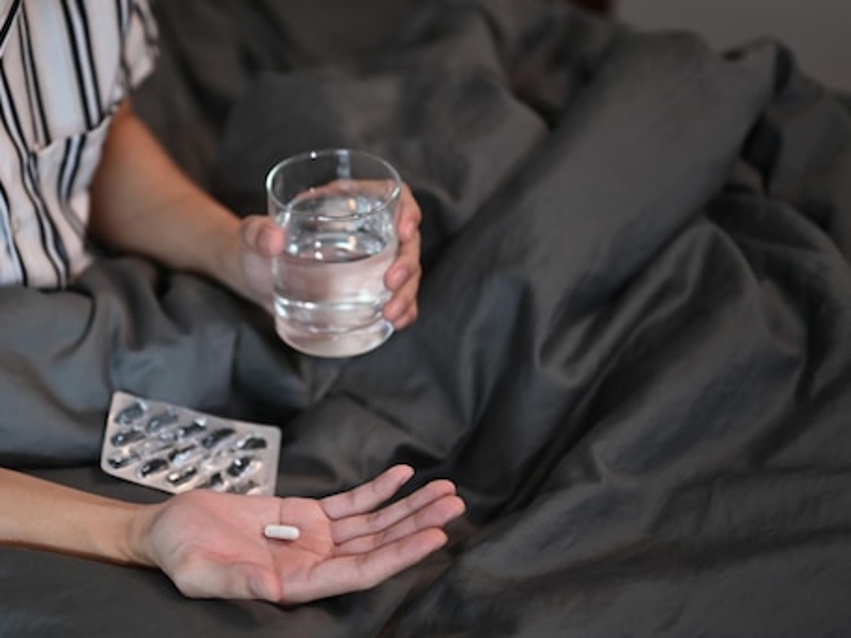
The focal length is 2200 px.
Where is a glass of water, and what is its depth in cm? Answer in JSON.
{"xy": [333, 249], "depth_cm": 110.1}
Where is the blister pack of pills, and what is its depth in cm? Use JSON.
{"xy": [187, 448], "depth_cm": 108.2}
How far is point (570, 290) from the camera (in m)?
1.116
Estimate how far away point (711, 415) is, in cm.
106.9
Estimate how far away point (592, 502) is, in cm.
102.2
